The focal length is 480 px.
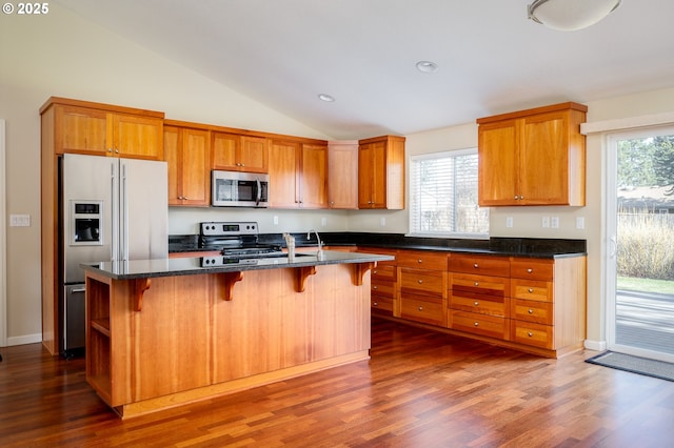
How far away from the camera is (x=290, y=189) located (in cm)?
602

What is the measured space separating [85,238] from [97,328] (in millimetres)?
1424

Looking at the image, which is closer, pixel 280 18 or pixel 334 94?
pixel 280 18

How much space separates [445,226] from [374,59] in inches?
88.5

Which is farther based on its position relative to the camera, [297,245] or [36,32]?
[297,245]

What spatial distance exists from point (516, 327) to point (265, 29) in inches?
137

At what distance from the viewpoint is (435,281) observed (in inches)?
198

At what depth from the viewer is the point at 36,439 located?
2551 millimetres

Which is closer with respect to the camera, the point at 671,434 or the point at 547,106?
the point at 671,434

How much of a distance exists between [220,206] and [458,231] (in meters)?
2.74

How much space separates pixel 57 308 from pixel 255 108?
3182 millimetres

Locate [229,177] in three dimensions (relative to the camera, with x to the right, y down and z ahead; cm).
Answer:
(-121, -53, 545)

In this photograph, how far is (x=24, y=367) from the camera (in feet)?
12.6

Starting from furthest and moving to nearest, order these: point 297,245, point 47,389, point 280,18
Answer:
point 297,245 → point 280,18 → point 47,389

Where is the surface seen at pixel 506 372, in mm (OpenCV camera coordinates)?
(1298, 1144, 3721)

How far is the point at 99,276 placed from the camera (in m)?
3.03

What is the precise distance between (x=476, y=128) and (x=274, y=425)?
3.85 m

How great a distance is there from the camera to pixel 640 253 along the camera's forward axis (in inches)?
163

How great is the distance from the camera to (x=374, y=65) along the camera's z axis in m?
4.54

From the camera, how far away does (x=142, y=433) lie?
8.63 ft

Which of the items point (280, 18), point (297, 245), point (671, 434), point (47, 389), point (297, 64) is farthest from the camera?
point (297, 245)

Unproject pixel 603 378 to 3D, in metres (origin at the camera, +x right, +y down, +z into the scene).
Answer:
(1.97, 1.14, 3.58)

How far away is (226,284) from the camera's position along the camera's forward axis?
3.23m
